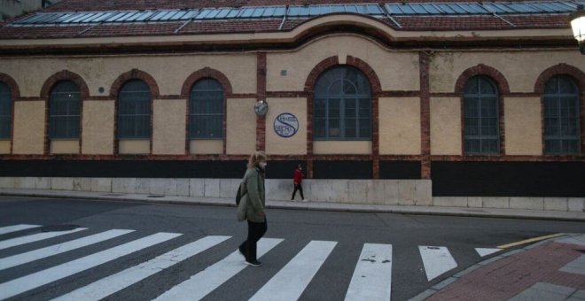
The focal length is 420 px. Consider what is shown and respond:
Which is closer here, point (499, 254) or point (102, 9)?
point (499, 254)

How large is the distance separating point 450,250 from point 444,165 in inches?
378

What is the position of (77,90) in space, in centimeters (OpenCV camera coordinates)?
(-966, -269, 1894)

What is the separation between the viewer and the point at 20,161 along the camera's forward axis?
18812 mm

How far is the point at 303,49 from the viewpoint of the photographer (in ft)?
58.7

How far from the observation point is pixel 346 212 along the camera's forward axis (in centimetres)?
1483

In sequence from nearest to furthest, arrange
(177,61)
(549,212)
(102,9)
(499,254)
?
(499,254), (549,212), (177,61), (102,9)

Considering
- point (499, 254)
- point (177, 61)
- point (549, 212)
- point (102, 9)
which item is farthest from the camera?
point (102, 9)

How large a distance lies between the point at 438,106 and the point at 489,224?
20.4 ft

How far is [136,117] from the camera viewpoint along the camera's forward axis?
18.6 meters

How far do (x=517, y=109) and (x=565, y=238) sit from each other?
8736 millimetres

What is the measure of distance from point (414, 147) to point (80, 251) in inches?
520

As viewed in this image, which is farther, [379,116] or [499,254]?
[379,116]

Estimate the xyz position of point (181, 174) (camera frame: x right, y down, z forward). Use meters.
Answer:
(-4.74, 1.04, 17.94)

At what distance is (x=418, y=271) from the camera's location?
6.39 meters

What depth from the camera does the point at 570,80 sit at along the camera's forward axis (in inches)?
677

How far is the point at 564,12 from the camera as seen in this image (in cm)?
1927

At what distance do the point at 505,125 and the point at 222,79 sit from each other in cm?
1180

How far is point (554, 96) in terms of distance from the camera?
17125mm

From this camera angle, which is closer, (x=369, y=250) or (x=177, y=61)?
(x=369, y=250)

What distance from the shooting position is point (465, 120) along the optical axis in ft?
56.6

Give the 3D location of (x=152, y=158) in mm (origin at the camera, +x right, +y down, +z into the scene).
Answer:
(-5990, 323, 18078)

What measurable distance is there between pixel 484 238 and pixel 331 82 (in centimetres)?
1020
